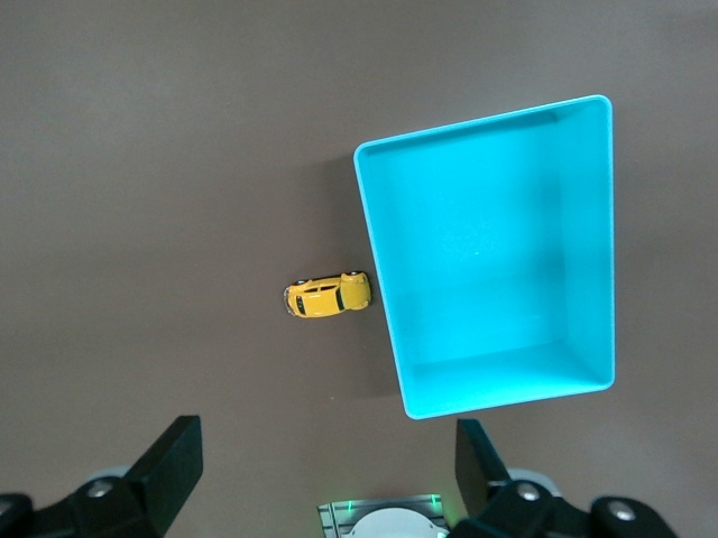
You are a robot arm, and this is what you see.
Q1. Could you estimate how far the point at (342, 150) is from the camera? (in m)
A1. around 0.507 metres

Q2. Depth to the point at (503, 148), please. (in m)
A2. around 0.502 metres

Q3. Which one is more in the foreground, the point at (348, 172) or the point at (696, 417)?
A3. the point at (348, 172)

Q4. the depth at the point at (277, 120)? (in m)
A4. around 0.498 metres

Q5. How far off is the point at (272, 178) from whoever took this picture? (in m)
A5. around 0.520 metres

